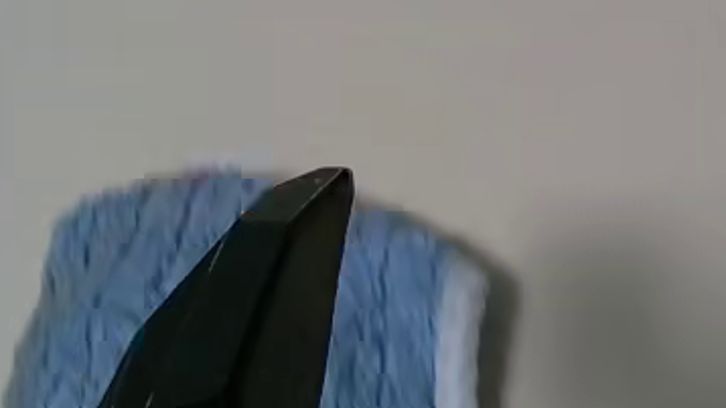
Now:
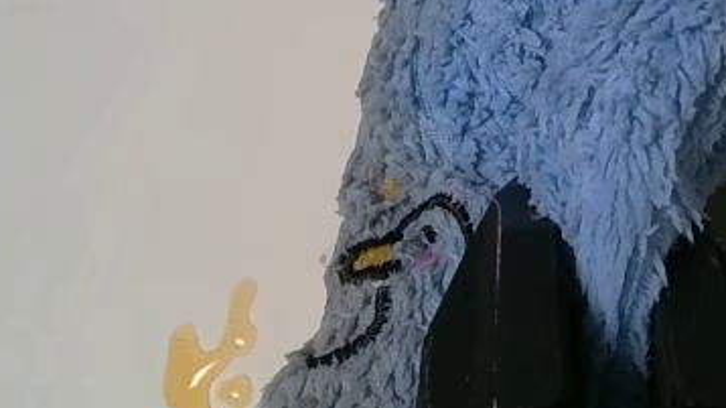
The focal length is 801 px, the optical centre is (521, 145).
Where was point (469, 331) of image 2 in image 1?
on the gripper
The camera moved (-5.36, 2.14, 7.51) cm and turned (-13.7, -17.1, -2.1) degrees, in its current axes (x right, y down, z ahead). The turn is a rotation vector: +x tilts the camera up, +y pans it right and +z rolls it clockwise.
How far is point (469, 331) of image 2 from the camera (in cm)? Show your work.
Match in image 1: it moves with the camera, so can't triangulate
Estimated depth ≈ 8.6 cm
